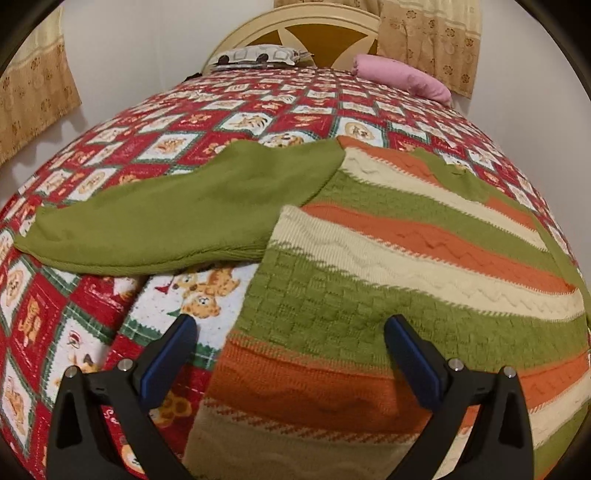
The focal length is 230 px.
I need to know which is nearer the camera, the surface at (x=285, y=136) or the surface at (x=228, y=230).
the surface at (x=228, y=230)
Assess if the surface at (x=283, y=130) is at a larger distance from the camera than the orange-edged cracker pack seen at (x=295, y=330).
This photo doesn't show any orange-edged cracker pack.
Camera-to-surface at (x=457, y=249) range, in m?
0.150 m
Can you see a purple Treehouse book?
no
